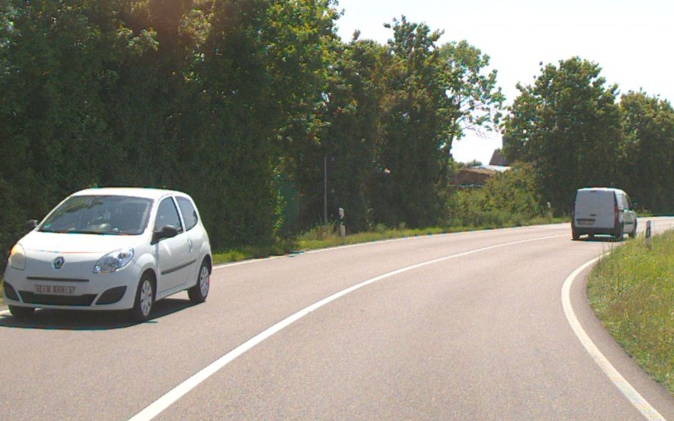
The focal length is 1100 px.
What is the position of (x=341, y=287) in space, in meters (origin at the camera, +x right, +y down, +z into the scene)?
(0.07, 1.19, 17.91)

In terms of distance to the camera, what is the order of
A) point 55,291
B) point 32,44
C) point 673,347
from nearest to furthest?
1. point 673,347
2. point 55,291
3. point 32,44

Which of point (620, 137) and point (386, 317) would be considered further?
point (620, 137)

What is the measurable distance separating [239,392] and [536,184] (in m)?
52.1

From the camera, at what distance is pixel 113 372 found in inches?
363

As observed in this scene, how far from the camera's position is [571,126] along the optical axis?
201 feet

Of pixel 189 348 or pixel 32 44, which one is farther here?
pixel 32 44

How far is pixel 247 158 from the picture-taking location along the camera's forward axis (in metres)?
29.8

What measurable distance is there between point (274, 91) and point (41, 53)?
11.1 metres

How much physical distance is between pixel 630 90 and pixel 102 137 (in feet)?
185

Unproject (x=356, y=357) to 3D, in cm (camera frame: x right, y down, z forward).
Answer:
(18, 132, 1037)

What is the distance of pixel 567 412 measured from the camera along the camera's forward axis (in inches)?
312

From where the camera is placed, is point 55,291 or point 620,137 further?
point 620,137

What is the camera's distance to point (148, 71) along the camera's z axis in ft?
77.8

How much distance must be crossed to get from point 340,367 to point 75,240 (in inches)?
173

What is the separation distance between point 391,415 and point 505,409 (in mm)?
934

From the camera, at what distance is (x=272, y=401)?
8.21 m

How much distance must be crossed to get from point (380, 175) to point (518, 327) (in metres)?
30.1

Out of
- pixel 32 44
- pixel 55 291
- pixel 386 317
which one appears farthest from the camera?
pixel 32 44

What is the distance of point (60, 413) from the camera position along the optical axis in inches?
299

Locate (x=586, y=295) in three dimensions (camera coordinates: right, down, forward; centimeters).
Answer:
(397, 128, 1734)

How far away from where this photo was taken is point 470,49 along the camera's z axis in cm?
4847

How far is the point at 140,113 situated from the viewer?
79.4 feet
